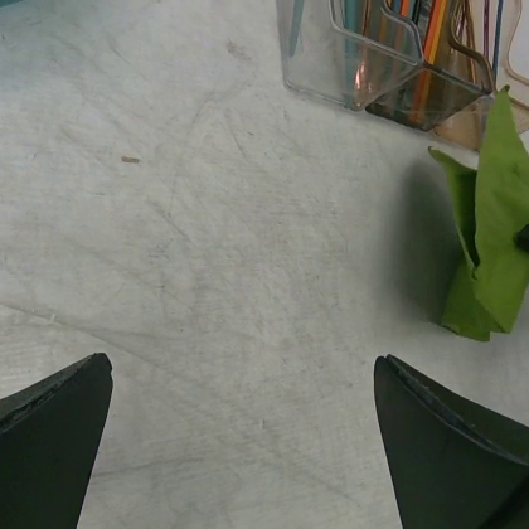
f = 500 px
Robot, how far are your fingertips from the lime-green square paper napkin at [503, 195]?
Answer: 24.3 centimetres
